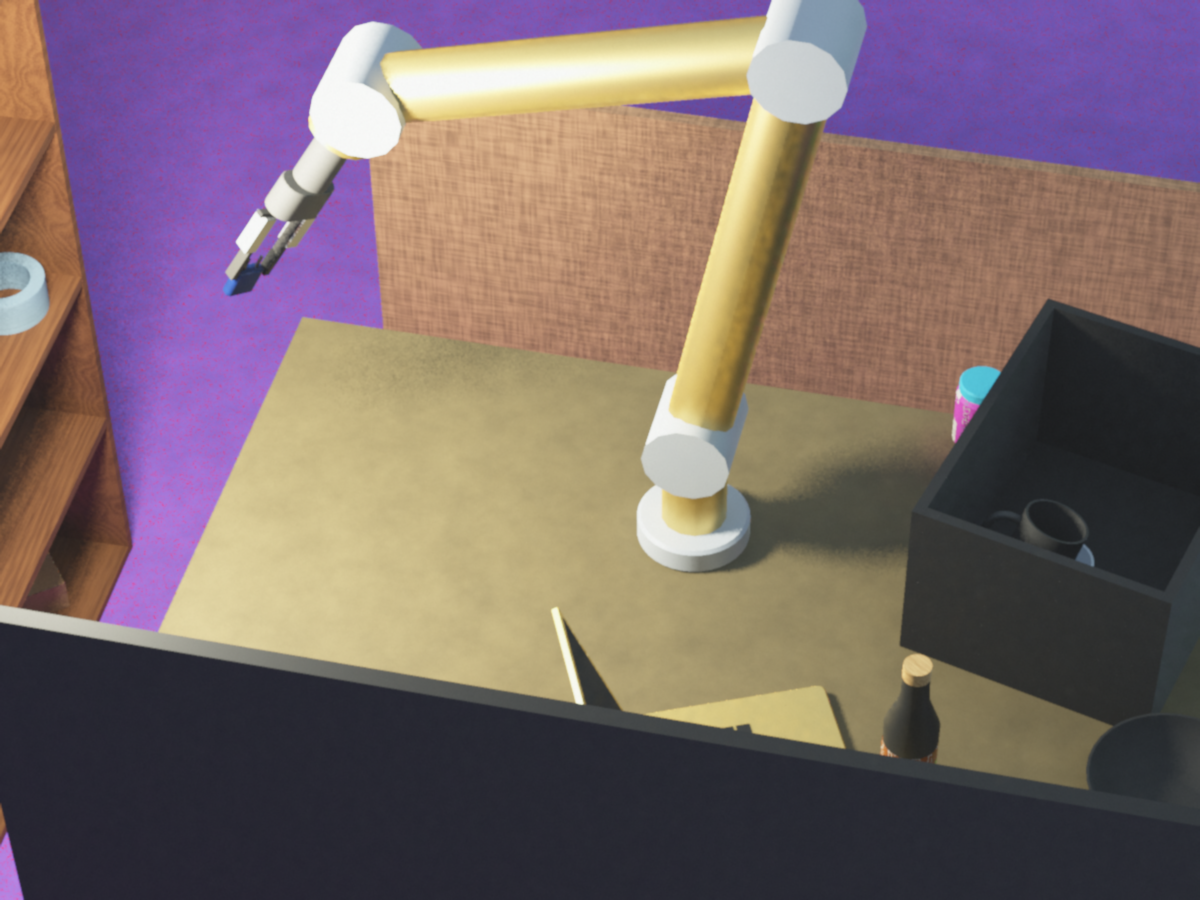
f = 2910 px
Compared to the plug @ column 245, row 279, how much farther from the lens is the point at column 664, row 13 in feet?
Answer: 6.3 feet
Give me the depth of the point at column 231, row 139. I need it in feet.
Answer: 16.5 feet
What's the z-distance of the point at column 295, row 709 from the camera in feet?
Answer: 9.1 feet
